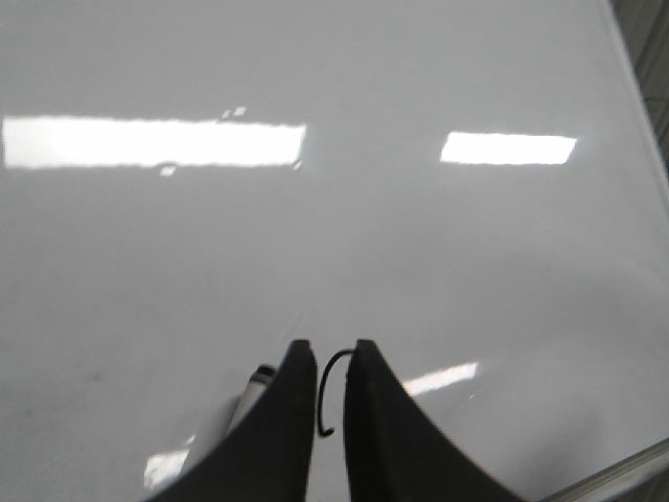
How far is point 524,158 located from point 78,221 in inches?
13.17

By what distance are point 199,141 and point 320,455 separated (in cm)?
16.9

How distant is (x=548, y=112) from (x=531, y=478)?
0.307 metres

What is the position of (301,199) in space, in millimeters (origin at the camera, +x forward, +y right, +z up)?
(292, -19, 18)

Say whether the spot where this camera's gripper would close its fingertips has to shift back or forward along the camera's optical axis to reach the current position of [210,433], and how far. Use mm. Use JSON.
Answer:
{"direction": "forward", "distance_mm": 107}

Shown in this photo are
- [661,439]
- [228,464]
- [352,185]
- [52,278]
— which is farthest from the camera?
[661,439]

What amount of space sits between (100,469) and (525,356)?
257mm

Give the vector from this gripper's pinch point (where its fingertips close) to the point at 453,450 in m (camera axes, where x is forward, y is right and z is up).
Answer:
(-0.042, 0.017, 0.002)

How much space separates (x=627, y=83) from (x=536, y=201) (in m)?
0.274

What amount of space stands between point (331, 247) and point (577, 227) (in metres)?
0.245

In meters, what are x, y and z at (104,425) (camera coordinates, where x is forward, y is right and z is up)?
(0.205, -0.091, -0.077)

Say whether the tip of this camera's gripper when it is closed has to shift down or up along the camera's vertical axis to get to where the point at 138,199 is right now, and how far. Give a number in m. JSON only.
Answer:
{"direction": "up", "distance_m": 0.048}

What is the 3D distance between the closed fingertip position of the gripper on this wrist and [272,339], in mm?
141

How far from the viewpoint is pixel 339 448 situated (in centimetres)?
25.6

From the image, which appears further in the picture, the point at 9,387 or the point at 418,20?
the point at 418,20

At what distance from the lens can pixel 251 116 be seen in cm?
29.5

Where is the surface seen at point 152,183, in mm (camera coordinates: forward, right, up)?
(251, -89, 23)

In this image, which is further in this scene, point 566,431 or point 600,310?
point 600,310

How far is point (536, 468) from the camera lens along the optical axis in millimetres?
315

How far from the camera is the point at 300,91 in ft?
1.052

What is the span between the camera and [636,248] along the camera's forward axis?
18.41 inches

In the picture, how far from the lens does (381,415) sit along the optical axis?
0.082 metres

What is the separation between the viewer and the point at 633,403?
389 mm

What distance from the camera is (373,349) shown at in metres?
0.106

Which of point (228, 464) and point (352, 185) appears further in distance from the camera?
point (352, 185)

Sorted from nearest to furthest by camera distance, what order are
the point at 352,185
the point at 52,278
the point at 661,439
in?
1. the point at 52,278
2. the point at 352,185
3. the point at 661,439

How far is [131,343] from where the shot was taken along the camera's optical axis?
220 millimetres
